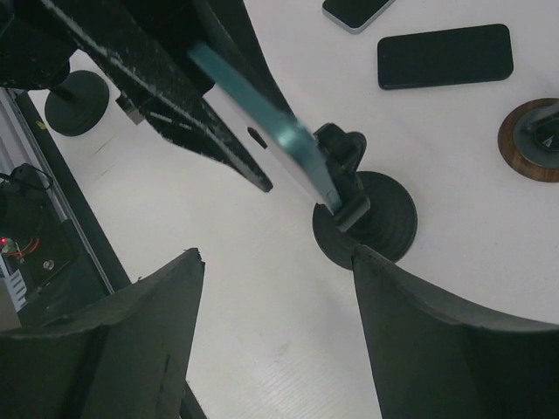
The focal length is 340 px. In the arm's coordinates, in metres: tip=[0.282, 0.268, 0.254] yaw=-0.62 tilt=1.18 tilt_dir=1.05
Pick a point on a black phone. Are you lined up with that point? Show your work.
Black phone: pixel (474, 54)
Where the gripper would land if lowered vertically: (333, 290)
Gap right in the image: about 0.177 m
Gap up in the image: about 0.263 m
Image right, in the arm's axes = (cos(yaw), sin(yaw)) = (cos(-0.62), sin(-0.62)) = (0.814, -0.581)
Image up, in the arm's axes = (-sin(yaw), cos(yaw)) = (0.581, 0.814)
Move = gap right * image right + gap up * image up = 0.177 * (0.814, -0.581) + 0.263 * (0.581, 0.814) = (0.297, 0.111) m
Goal = tip + move = (0.282, 0.268) + (0.297, 0.111) = (0.579, 0.379) m
Length of the move = sqrt(0.297^2 + 0.111^2) = 0.317 m
Lined up (within 0.02 m)? 0.317 >= 0.02, so no
